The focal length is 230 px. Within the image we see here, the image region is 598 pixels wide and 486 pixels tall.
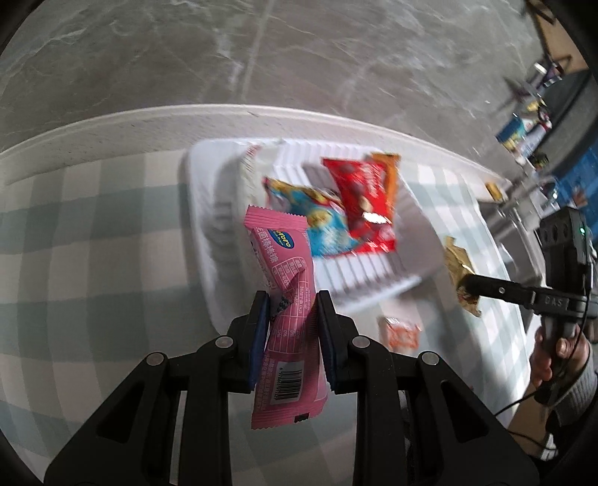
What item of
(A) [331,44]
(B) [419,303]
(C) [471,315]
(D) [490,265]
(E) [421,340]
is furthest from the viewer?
(D) [490,265]

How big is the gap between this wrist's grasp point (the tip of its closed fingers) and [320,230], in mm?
70

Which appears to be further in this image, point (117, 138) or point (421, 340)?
point (421, 340)

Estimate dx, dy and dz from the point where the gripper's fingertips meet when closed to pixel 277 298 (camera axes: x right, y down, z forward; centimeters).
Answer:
(-0.7, -0.8, -2.5)

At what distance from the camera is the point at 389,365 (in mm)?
64

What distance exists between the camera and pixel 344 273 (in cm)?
22.1

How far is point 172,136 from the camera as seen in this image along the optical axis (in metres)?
0.20

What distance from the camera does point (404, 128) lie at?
31.4 cm

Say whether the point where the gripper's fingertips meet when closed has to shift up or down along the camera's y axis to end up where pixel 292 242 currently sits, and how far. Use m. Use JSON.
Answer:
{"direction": "up", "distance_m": 0.034}

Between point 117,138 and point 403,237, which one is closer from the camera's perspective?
point 117,138

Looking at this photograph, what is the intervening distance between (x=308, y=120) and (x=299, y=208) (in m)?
0.13

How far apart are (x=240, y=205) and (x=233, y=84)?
0.436 feet

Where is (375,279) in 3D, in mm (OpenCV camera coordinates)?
(88, 40, 230)

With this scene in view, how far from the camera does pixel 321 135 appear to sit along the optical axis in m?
0.27

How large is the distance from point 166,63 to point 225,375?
9.38 inches

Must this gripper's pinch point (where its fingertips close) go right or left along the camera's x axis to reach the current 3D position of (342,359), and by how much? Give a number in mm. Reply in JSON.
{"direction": "right", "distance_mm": 18}

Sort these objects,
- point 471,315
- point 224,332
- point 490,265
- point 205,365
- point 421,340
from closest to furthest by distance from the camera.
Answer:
point 205,365 < point 224,332 < point 421,340 < point 471,315 < point 490,265

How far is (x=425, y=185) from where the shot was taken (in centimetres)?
37.2

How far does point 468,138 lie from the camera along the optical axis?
36.8 centimetres

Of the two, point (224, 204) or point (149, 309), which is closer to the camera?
point (149, 309)

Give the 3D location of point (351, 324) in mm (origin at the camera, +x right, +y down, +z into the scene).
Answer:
(25, 35, 92)

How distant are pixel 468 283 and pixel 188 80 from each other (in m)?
0.33

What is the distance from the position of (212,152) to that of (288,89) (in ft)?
0.35

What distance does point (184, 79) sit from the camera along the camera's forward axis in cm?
16.5

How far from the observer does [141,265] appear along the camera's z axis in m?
0.16

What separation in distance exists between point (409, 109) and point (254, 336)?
0.36 metres

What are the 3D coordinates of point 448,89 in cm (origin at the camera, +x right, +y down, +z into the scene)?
(24.3, -23.5, 24.1)
